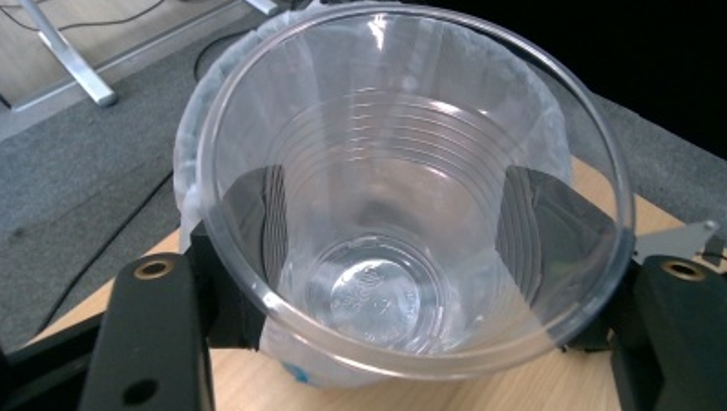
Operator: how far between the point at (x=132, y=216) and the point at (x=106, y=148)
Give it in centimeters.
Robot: Roughly 30.8 centimeters in a straight line.
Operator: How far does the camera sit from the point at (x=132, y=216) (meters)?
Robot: Close to 1.232 meters.
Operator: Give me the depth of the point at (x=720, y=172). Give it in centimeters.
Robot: 134.7 centimeters from the camera.
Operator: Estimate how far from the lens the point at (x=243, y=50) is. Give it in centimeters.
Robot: Looks like 27.0 centimeters.
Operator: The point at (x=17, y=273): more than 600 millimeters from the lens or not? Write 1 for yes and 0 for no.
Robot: 1
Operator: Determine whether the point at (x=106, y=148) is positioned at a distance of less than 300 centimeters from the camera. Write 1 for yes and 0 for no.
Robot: 1
